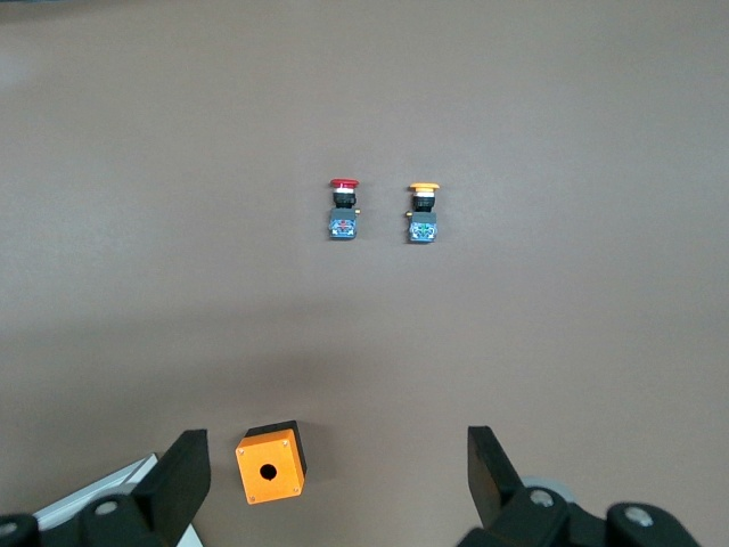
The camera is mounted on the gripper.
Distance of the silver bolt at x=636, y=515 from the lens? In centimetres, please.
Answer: roughly 9.4 centimeters
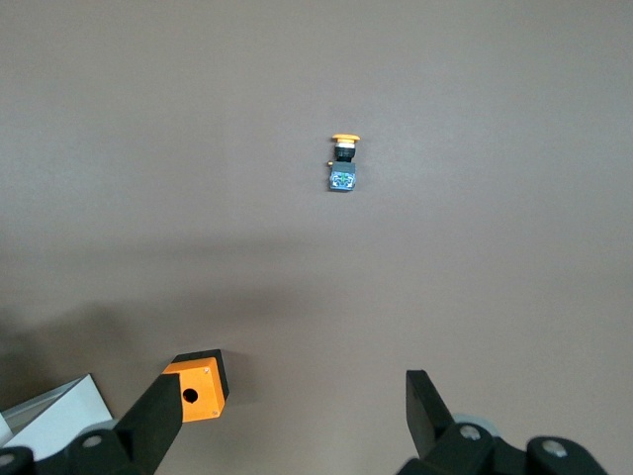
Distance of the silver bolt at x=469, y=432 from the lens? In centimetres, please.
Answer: roughly 10.3 centimeters
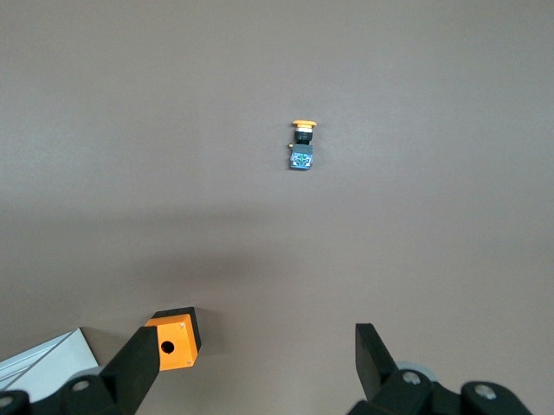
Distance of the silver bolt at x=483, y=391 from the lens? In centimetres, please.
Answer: roughly 9.4 centimeters
